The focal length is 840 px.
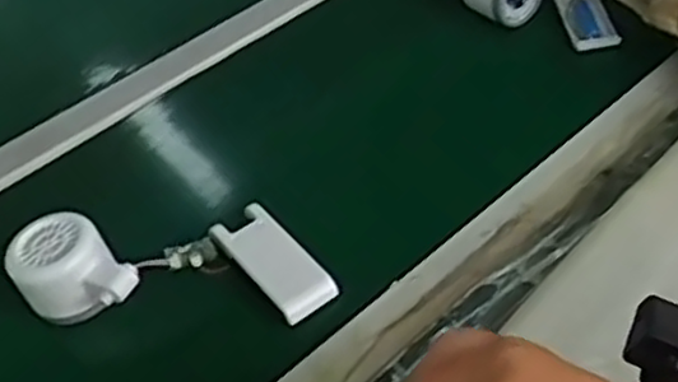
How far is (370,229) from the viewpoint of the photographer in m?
1.109

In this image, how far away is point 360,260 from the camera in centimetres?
113.5

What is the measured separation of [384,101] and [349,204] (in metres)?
0.170

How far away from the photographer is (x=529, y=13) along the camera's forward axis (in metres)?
0.722

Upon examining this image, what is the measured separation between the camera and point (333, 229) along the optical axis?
112.5 cm

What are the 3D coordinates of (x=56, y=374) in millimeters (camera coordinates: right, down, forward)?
(-183, 120, 590)

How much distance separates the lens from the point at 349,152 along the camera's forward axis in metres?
1.060

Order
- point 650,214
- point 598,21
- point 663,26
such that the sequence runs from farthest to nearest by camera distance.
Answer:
point 598,21 > point 663,26 > point 650,214

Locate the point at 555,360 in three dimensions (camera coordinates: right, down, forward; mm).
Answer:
(90, 71, 345)

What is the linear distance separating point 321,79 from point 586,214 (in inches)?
20.25

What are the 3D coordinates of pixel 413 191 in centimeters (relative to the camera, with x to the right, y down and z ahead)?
(9.4, 0.1, 104.9)

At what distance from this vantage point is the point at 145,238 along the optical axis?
47.16 inches

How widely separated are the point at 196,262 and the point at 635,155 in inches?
12.55

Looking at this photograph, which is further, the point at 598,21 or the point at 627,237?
the point at 598,21

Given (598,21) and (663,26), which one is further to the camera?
(598,21)

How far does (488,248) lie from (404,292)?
0.206 ft

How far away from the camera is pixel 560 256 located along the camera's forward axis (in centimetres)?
55.2

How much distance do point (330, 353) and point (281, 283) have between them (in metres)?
0.064

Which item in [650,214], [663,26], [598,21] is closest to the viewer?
[650,214]

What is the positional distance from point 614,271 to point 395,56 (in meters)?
0.452

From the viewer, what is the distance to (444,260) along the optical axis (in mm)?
568

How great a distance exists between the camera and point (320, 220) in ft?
3.701

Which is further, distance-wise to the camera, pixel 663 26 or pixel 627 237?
pixel 663 26
